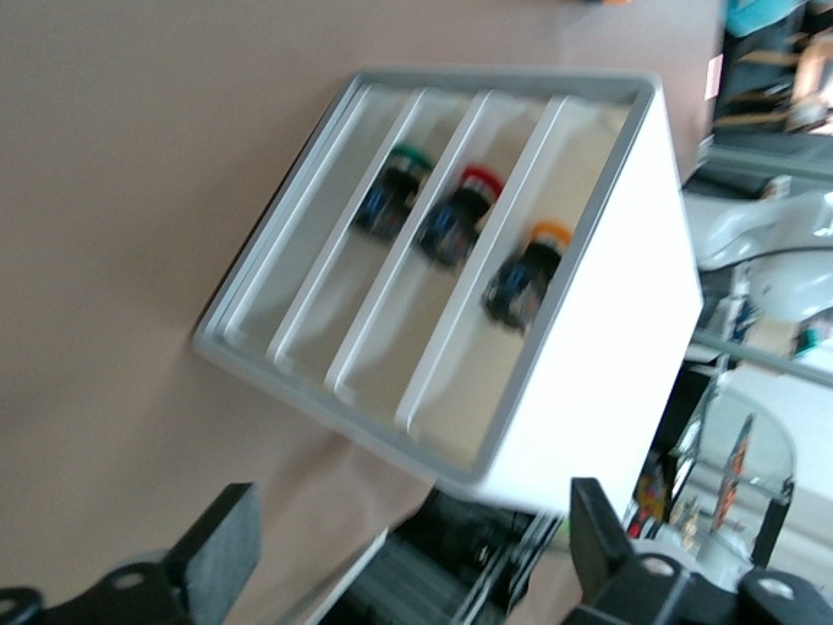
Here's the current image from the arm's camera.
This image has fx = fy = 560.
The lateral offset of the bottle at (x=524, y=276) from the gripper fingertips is 2.3 inches right.
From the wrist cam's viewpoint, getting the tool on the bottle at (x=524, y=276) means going up.
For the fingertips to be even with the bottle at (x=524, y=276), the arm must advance 8.7 inches.
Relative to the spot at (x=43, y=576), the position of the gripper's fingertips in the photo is higher.
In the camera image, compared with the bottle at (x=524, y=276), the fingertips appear lower.
